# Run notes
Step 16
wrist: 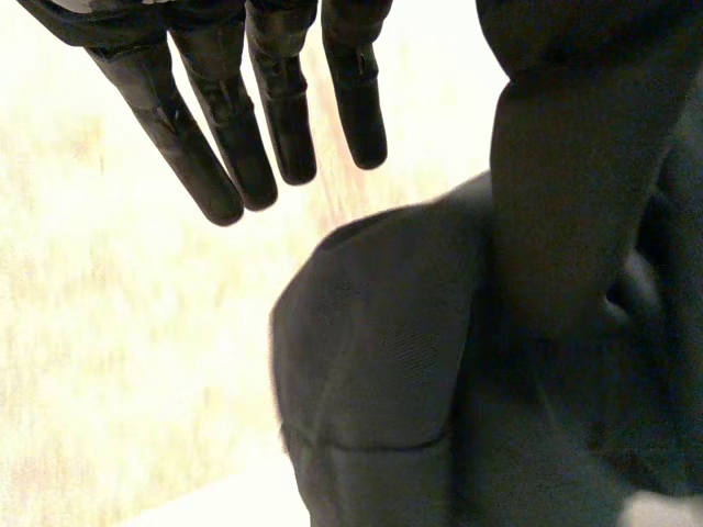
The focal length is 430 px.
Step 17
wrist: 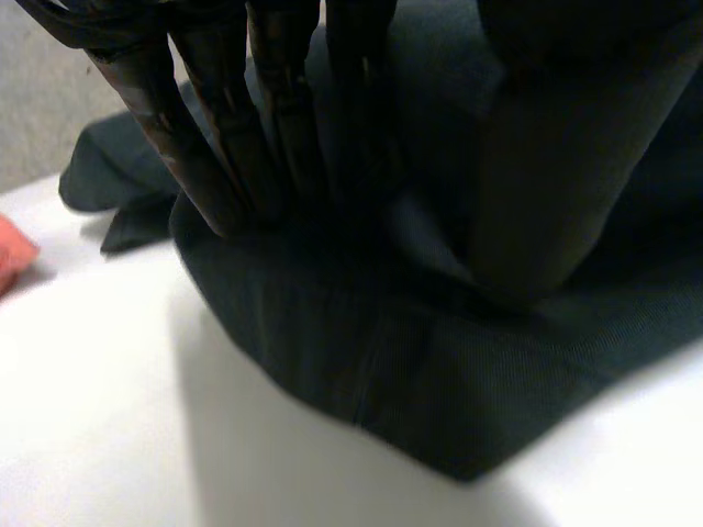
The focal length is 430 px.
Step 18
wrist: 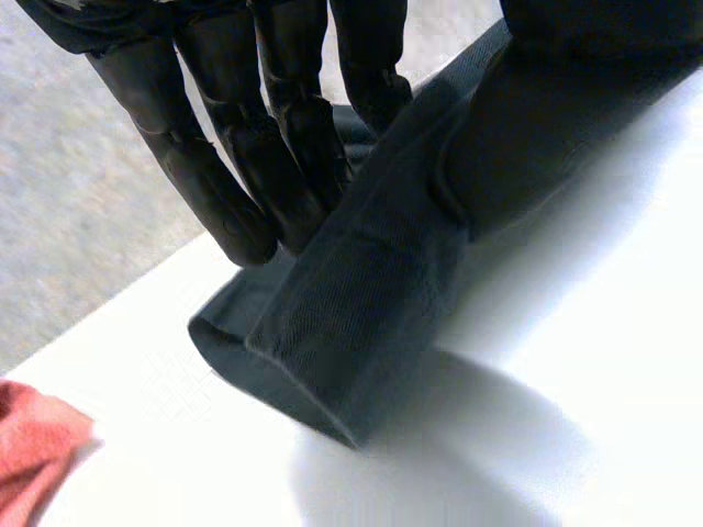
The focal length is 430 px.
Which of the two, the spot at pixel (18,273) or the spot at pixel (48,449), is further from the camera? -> spot at pixel (18,273)
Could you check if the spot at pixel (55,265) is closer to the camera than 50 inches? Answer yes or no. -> Yes
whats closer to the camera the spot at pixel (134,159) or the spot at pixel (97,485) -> spot at pixel (97,485)
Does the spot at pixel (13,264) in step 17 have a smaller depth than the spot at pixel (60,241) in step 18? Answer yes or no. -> Yes
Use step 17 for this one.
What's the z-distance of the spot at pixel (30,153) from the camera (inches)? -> 21.3
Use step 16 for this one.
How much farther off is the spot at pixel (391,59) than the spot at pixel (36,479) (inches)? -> 5.1
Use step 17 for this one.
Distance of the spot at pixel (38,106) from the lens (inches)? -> 20.7
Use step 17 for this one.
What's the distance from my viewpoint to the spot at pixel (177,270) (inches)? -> 8.9
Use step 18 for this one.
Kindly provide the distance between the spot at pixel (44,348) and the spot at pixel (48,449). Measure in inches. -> 14.5
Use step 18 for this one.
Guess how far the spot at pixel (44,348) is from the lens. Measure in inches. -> 21.4
